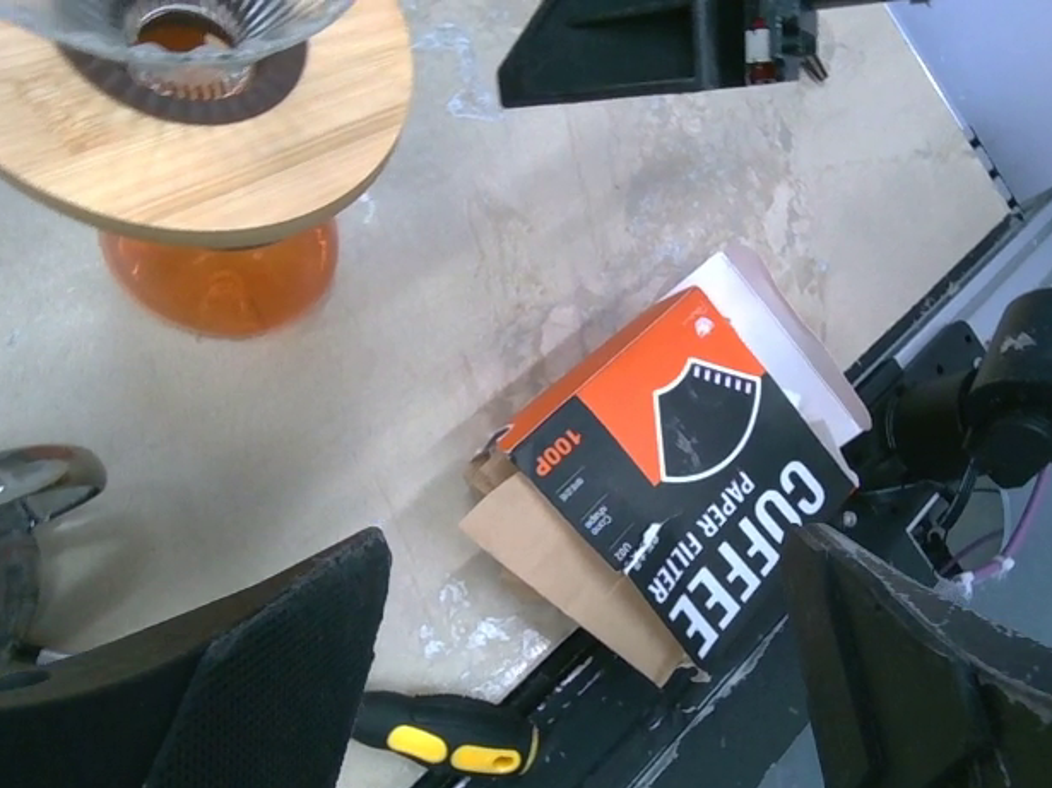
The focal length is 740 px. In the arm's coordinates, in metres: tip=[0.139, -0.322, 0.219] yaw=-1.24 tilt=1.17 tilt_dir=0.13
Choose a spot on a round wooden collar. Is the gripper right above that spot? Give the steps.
Round wooden collar: pixel (211, 187)
Spot straight below the gripper: (418, 585)
Error right in the image ≈ -0.086 m
Error up in the image ≈ 0.092 m
Image right, in the arm's axes = (cos(yaw), sin(yaw)) = (cos(-1.24), sin(-1.24)) = (0.325, -0.946)
Image up, in the arm's axes = (-sin(yaw), cos(yaw)) = (0.946, 0.325)
Move = error right × image right + error up × image up = -0.086 × (0.325, -0.946) + 0.092 × (0.946, 0.325) = (0.059, 0.111) m
Target = tip + move = (0.139, -0.322) + (0.059, 0.111) = (0.198, -0.211) m
Distance to move = √(0.059² + 0.111²) = 0.126 m
Lined up (within 0.02 m)? 0.126 ≥ 0.02, so no
